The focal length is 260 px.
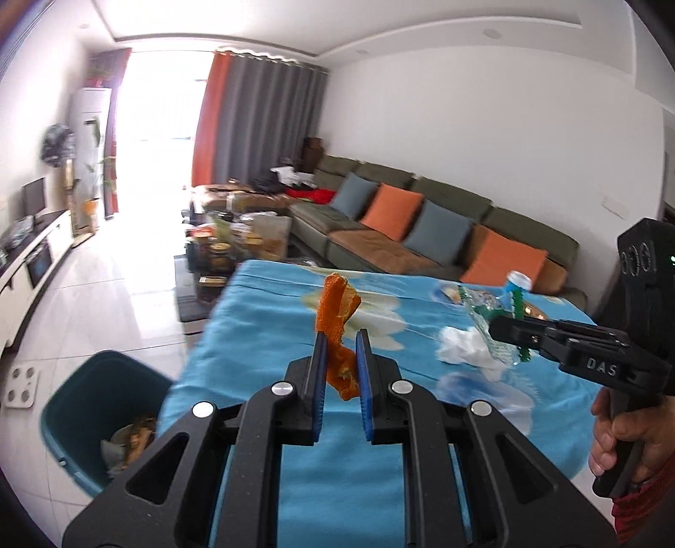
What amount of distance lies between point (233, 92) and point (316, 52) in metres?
1.258

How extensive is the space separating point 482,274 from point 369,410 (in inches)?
58.92

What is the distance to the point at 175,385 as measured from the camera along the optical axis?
0.195m

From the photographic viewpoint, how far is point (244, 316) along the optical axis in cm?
30.7

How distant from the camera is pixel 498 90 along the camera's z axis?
1.401 m

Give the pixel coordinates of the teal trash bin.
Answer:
(76,404)

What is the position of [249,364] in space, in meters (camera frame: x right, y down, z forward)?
(-0.093, 0.096, 0.242)

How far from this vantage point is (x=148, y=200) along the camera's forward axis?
2.783 metres

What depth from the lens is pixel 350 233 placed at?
1818mm

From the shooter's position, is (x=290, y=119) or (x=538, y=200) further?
(x=290, y=119)

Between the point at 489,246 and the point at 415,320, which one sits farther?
the point at 489,246

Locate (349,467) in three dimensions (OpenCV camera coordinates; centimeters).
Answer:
(0.7, 15.8, 16.4)

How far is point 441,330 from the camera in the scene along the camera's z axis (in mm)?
371

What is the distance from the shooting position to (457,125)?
5.899 ft

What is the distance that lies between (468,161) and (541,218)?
76.3cm

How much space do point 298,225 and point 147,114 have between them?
2763 millimetres

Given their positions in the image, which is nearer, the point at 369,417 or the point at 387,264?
the point at 369,417

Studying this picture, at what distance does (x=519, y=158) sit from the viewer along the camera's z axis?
1416mm
